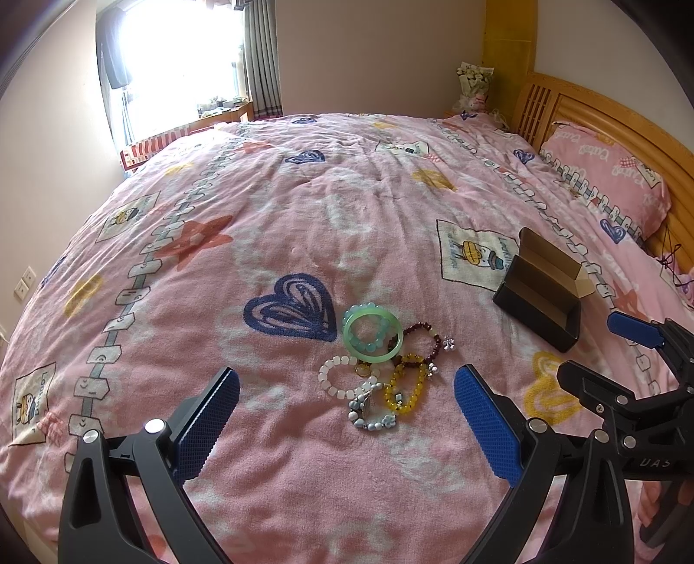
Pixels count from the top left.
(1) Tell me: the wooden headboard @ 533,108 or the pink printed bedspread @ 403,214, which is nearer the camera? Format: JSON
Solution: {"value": "pink printed bedspread"}
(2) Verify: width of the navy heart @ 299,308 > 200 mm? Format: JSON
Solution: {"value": false}
